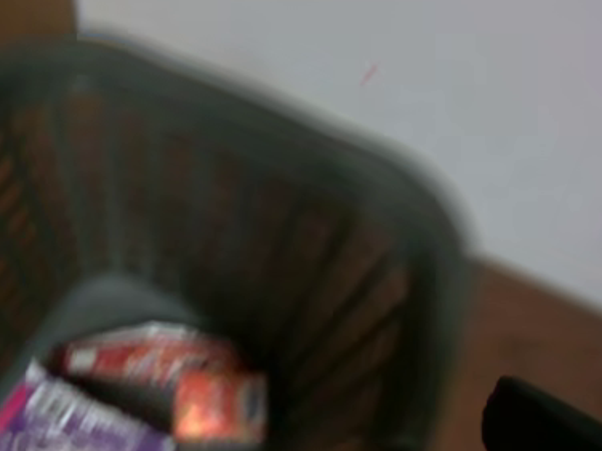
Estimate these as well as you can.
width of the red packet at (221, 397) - 0.07 meters
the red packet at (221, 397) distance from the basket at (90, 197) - 0.19 meters
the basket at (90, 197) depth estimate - 0.41 meters
